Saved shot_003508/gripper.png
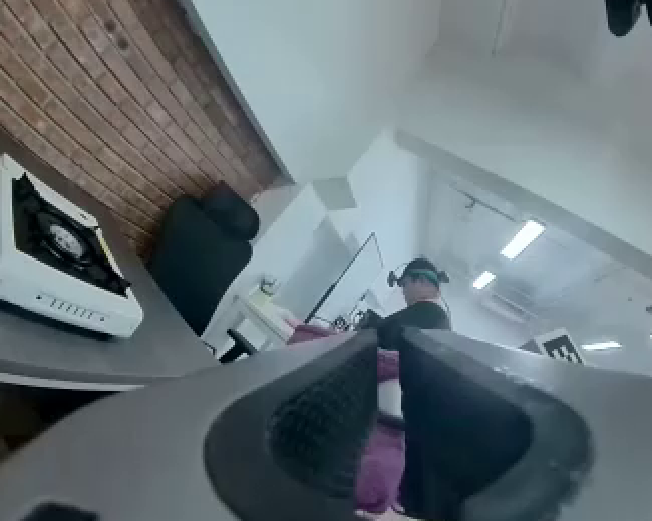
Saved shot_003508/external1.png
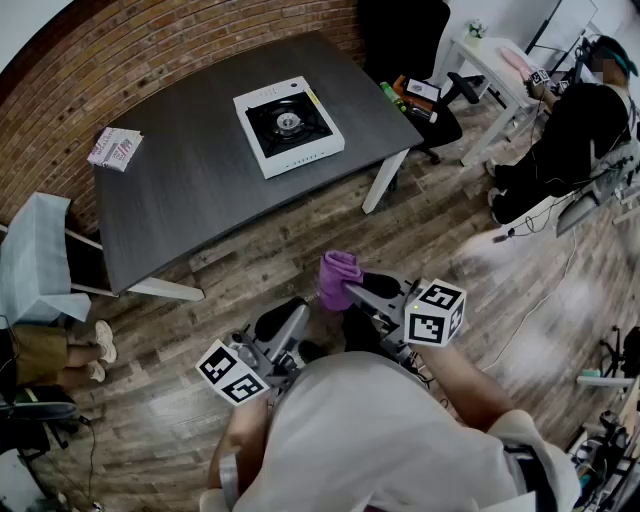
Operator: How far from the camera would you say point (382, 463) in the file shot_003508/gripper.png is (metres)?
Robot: 0.16
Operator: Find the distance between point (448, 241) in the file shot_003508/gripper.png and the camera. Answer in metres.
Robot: 4.98
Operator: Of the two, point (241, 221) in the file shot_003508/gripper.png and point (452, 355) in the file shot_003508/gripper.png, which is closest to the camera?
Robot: point (452, 355) in the file shot_003508/gripper.png
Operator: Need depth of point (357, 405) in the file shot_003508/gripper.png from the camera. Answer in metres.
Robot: 0.11
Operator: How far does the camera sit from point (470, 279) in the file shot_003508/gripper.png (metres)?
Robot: 5.54
